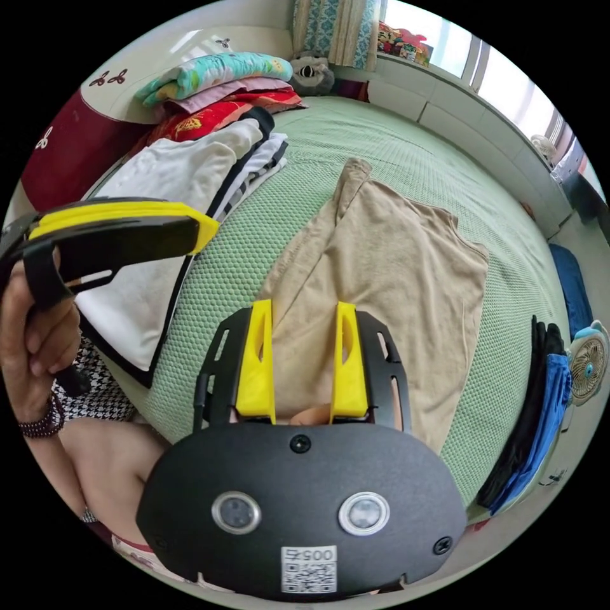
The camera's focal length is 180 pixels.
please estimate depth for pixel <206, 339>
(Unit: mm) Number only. 218
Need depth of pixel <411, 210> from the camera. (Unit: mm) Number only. 262
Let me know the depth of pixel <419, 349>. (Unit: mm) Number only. 208
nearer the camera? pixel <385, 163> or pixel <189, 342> pixel <189, 342>
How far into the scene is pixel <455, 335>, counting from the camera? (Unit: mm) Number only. 215
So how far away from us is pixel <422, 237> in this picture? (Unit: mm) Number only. 241
